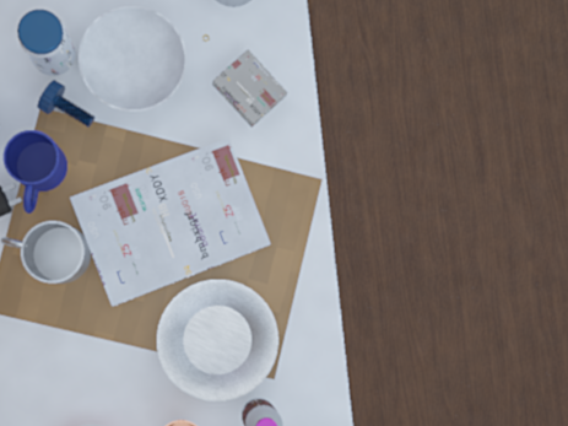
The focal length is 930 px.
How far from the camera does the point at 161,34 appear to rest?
1370 millimetres

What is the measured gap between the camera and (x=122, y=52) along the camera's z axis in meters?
1.38

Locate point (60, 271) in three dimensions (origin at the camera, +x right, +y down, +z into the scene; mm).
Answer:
(-323, 85, 1336)

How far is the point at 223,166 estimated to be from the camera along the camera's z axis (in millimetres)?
1353

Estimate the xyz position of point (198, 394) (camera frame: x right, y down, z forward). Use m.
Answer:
(-0.124, 0.262, 1.331)

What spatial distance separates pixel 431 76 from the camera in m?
2.35

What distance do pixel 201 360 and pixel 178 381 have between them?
45 millimetres

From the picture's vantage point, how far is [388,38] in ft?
7.68

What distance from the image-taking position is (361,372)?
2.26 metres

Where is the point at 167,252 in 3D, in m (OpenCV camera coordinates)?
(-0.168, 0.057, 1.334)

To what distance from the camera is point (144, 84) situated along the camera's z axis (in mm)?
1374

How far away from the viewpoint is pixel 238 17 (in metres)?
1.40

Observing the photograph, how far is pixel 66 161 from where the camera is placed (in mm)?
1349
